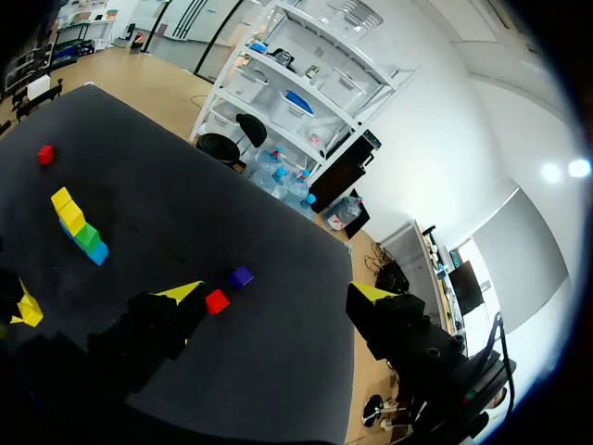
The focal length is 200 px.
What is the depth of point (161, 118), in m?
1.529
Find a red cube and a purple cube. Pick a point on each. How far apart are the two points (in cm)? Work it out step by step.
Red cube: pixel (217, 301), depth: about 26.8 cm
Purple cube: pixel (242, 275), depth: about 32.4 cm
Gap across the image: about 4.1 cm
Depth gap = 32.4 - 26.8 = 5.6 cm
Distance = sqrt(gap across the image^2 + depth gap^2) = sqrt(4.1^2 + 5.6^2) = 6.9 cm
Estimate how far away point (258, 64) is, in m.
1.397
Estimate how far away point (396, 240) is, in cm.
251.3
